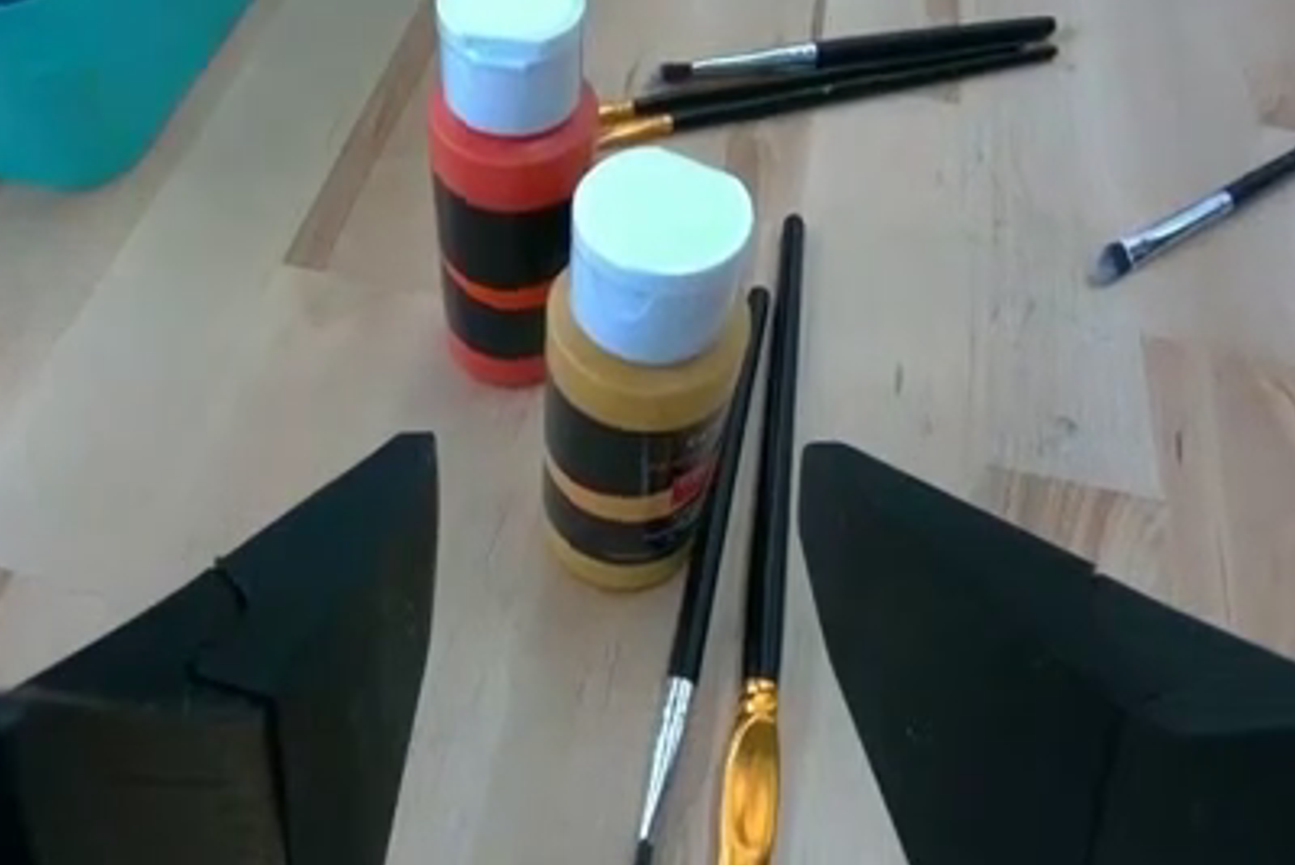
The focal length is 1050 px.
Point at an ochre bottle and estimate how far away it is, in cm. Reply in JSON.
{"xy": [642, 306], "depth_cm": 15.9}
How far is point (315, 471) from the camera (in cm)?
24.1
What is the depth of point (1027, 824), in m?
0.067
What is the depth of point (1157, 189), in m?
0.288
